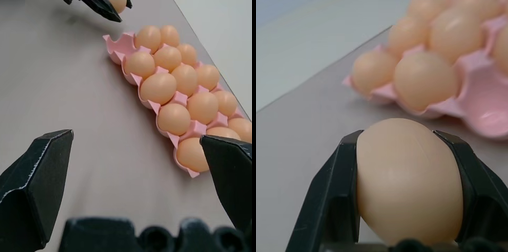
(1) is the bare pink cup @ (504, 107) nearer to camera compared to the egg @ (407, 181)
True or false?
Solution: false
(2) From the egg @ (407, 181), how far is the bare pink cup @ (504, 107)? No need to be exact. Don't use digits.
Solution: ten centimetres
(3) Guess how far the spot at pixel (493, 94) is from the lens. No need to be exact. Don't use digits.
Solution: thirteen centimetres
